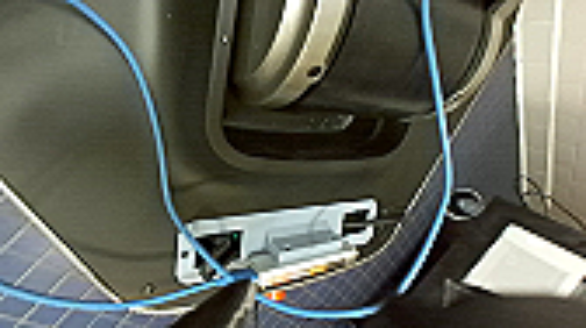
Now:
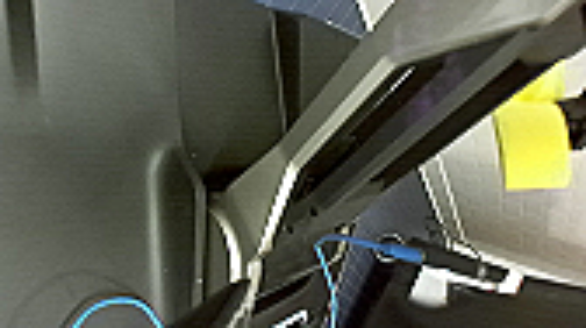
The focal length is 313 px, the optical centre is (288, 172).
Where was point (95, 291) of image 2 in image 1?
out of view
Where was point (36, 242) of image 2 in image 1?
out of view
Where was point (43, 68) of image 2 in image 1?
out of view
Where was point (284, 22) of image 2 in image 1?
out of view
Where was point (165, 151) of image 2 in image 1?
out of view
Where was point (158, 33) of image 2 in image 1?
out of view
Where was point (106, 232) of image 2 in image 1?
out of view
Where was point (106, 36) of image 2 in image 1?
out of view
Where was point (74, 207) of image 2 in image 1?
out of view
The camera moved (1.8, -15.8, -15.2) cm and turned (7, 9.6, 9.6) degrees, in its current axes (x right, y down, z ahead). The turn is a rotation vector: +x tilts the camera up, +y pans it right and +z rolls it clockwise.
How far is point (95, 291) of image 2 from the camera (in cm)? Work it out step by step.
Match in image 1: out of view, so can't triangulate
Depth by eye: about 28.7 cm
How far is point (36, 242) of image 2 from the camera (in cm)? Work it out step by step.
Match in image 1: out of view, so can't triangulate
Depth by eye: about 25.3 cm
